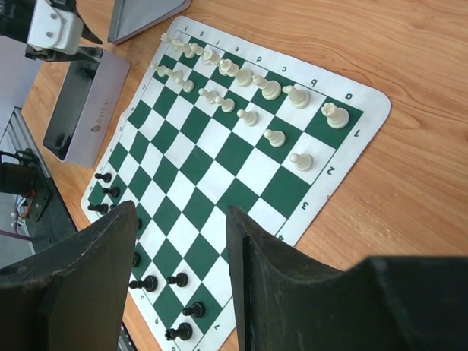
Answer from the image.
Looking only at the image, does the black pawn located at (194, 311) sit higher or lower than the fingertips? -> lower
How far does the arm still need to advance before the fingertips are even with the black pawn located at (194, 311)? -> ~2.2cm
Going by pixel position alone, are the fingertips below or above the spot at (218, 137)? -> below
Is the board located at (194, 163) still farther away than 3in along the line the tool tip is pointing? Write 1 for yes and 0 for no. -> 1
